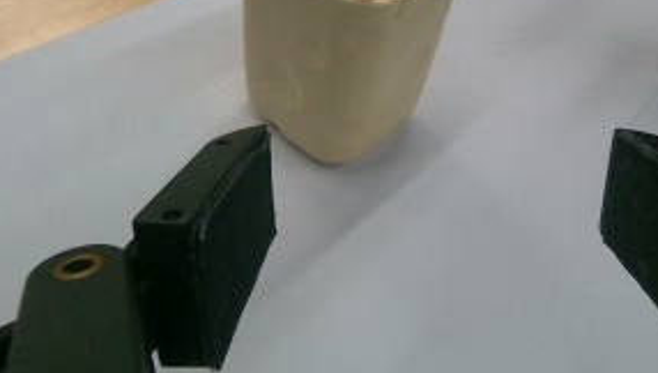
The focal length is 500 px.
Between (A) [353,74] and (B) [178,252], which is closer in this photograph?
(B) [178,252]

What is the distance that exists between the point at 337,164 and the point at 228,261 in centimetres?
19.3

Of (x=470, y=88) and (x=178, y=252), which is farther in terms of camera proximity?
(x=470, y=88)

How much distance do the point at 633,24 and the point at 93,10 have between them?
447 millimetres

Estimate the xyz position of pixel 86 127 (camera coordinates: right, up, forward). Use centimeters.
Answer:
(-12.9, 3.2, 28.2)

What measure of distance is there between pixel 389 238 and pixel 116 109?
0.169m

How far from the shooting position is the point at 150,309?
7.6 centimetres

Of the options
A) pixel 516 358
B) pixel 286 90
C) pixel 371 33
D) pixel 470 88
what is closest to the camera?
pixel 371 33

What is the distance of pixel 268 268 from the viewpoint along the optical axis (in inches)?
9.50

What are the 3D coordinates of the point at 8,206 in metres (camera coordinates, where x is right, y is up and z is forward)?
(-0.147, -0.008, 0.249)

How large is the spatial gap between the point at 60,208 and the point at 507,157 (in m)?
0.242

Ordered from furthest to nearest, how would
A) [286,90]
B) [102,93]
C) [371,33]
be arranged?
[102,93], [286,90], [371,33]

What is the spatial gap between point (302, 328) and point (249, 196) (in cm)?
14.7

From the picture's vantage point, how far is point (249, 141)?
0.097 meters

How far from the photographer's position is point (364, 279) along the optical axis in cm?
24.2

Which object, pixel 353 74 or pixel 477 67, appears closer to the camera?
pixel 353 74

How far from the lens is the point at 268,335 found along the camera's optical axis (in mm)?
222

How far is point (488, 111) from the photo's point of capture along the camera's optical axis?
32.5cm

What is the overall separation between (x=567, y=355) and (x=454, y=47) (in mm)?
231

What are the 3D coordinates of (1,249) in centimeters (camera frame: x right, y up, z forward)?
(-14.0, -2.7, 23.5)

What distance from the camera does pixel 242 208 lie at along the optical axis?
0.088 m

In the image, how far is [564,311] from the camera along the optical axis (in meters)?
0.241

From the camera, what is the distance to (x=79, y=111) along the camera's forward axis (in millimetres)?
289
